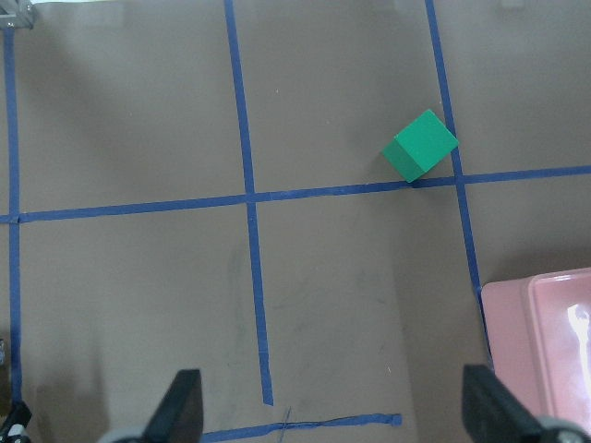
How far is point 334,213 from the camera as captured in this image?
0.46 meters

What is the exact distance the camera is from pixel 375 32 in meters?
0.49

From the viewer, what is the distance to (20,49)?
17.94 inches

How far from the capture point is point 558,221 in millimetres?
482

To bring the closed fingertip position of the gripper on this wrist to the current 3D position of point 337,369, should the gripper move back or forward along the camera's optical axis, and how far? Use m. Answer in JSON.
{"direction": "forward", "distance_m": 0.282}

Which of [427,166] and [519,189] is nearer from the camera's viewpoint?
[427,166]

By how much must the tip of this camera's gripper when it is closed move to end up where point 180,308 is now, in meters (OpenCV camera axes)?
(-0.131, 0.030, 0.276)

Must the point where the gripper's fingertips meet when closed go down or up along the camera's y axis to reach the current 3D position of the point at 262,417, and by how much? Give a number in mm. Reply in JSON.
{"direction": "down", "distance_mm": 138}

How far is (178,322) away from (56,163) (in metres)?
0.21

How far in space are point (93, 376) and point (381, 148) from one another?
1.248 feet

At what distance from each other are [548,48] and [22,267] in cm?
63.3

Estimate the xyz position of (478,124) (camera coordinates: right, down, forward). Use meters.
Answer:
(0.208, -0.113, 0.489)

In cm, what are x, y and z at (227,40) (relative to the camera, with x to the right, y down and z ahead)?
(-7.7, -20.4, 47.7)

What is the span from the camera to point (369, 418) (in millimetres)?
439

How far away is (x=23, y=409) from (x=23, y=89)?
32.1 centimetres

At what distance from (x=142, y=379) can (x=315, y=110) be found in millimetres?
334

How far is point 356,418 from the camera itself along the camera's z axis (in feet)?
1.44

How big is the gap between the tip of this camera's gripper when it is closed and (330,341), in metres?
0.29

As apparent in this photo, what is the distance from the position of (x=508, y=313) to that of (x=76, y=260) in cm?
42.9

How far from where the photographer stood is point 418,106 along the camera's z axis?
0.49 metres

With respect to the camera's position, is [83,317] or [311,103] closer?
[83,317]

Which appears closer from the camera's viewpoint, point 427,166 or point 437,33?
point 427,166

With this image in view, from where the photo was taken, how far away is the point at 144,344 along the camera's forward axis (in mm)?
430

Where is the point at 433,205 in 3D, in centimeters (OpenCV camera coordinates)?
(15.1, -2.0, 47.3)

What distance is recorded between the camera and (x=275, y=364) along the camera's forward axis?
438mm
